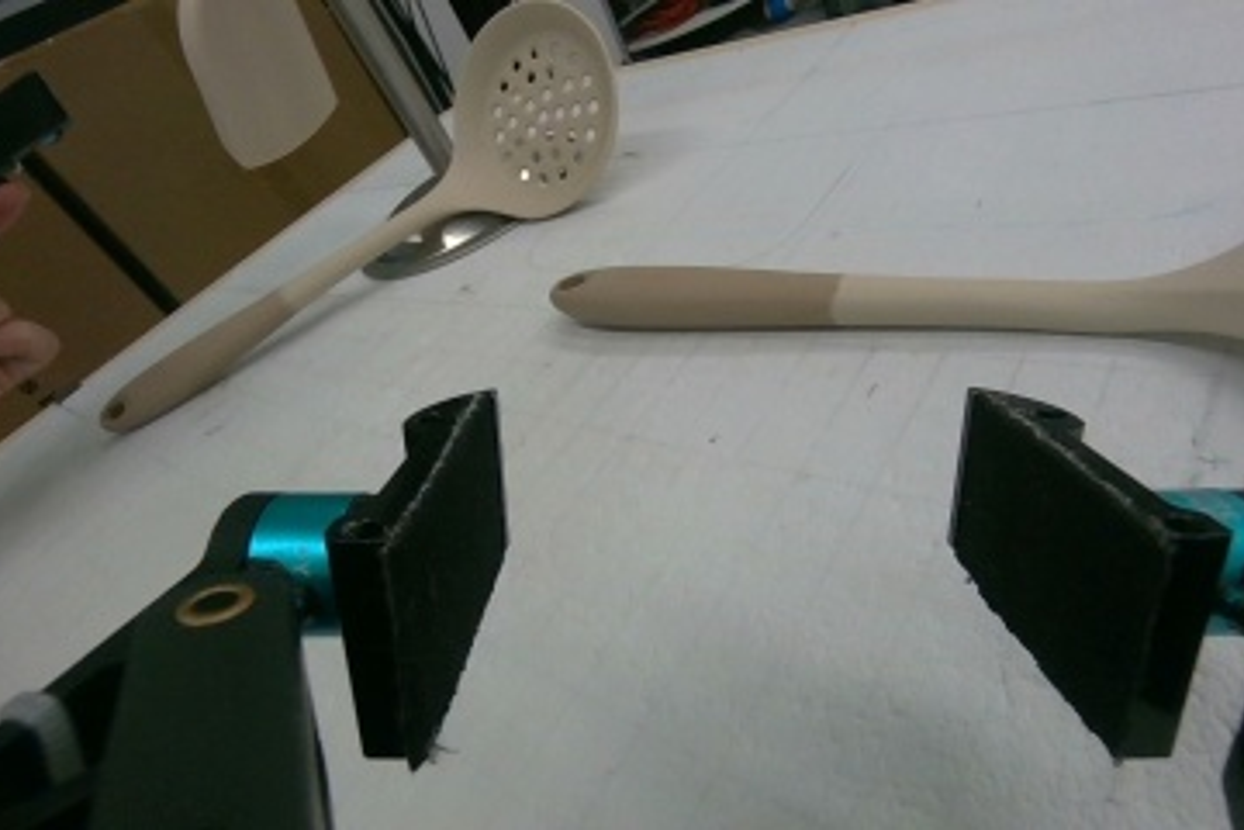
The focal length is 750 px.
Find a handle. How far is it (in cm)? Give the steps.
Location: (198, 364)
Edge pixels: (102, 424), (448, 208)
Size in the image = √((448 − 102)² + (424 − 208)²) = 408 px
True size ≈ 21.4 cm
Depth = focal length × true size ÷ size in the image = 750 × 21.4 ÷ 408 = 39.3 cm
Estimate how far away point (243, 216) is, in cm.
179.4
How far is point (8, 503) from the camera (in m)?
0.394
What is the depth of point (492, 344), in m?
0.304
